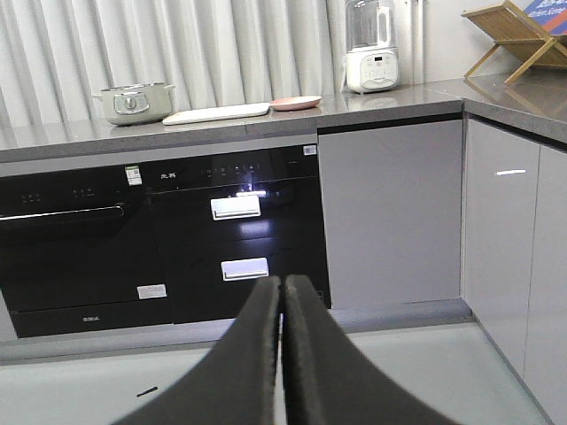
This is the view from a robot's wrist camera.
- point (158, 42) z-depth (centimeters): 195
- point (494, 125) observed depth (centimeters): 121
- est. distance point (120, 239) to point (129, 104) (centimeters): 48
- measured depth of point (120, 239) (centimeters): 154
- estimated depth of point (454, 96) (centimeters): 142
